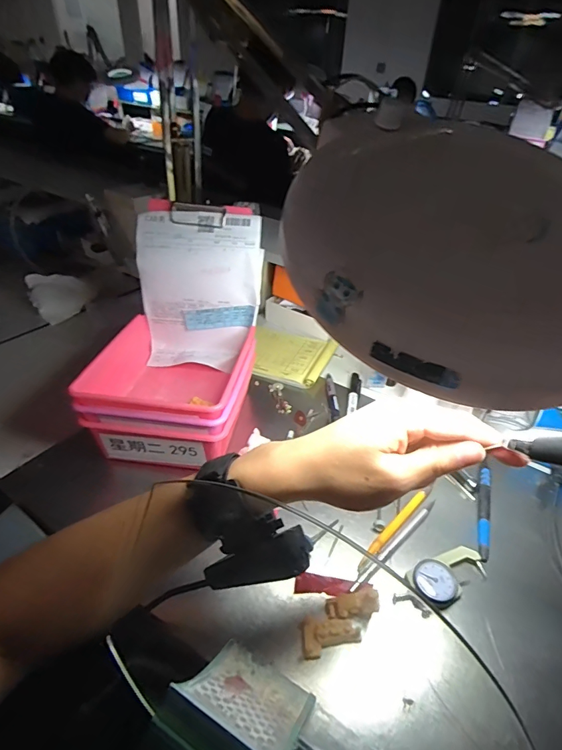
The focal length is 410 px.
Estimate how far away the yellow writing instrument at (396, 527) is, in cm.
40.7
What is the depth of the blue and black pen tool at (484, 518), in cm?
43.6
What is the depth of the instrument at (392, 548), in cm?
39.1
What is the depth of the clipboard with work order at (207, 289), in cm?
50.7
